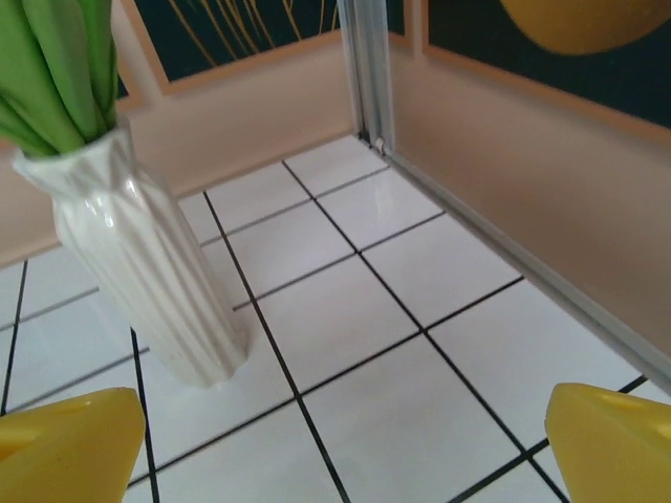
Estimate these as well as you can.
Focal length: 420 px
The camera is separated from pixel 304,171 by 48.2 cm.
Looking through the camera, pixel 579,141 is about 30.0 cm away.
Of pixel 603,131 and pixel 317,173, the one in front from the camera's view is pixel 603,131.
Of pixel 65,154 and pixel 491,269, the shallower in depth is pixel 65,154.
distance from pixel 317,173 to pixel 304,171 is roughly 1.7 cm
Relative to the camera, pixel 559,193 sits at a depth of 33.2 cm.
